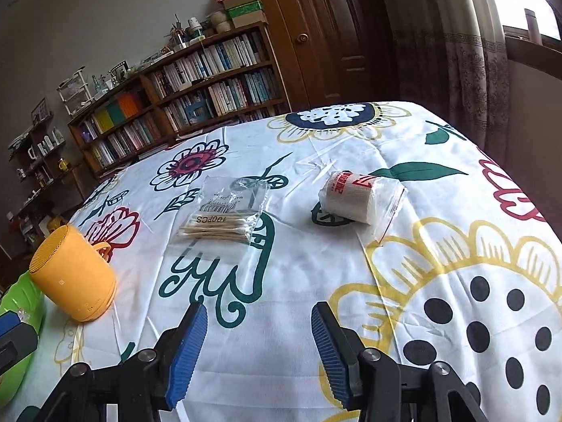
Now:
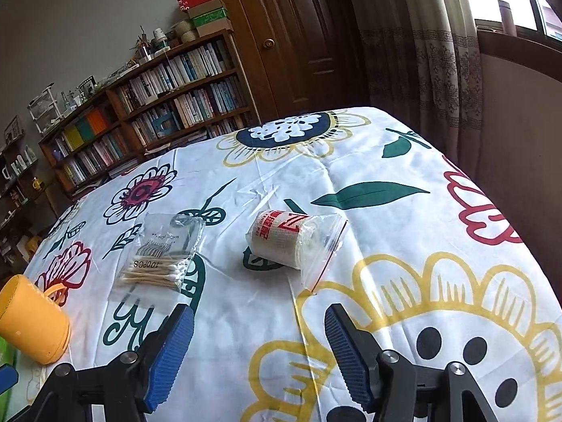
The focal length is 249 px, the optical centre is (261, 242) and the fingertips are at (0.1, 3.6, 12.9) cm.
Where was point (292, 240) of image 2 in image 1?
[366, 194]
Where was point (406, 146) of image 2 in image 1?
[444, 136]
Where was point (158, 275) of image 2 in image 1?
[225, 229]
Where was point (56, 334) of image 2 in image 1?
[102, 288]
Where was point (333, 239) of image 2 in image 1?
[394, 202]
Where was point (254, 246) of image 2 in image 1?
[327, 201]
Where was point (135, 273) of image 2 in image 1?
[197, 228]
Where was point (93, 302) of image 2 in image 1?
[145, 258]
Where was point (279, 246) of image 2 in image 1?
[353, 200]
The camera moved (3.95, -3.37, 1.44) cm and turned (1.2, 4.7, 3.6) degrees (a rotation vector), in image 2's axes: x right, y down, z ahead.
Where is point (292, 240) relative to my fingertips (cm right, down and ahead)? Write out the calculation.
Same point in image 1: (366, 194)
Lens distortion: too large to triangulate
Depth ~ 15.7 cm
Right of the camera = (x - centre x) * depth / focal length = (292 - 261) * 15.7 / 249 = 2.0 cm
Down from the camera = (y - centre y) * depth / focal length = (240 - 242) * 15.7 / 249 = -0.1 cm
From the fingertips = (right, down, depth) - fingertips = (2.0, -0.1, 15.7) - (0.1, 3.6, 12.9) = (1.9, -3.7, 2.8) cm
Would the fingertips close on that exact spot? no
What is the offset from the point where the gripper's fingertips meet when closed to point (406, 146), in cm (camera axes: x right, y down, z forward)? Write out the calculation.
Same point in image 1: (444, 136)
Lens distortion: too large to triangulate
Depth ~ 25.4 cm
Right of the camera ~ 18.0 cm
Down from the camera ~ -11.9 cm
From the fingertips = (right, down, depth) - fingertips = (18.0, -11.9, 25.4) - (0.1, 3.6, 12.9) = (17.9, -15.5, 12.5) cm
Would the fingertips close on that exact spot? no
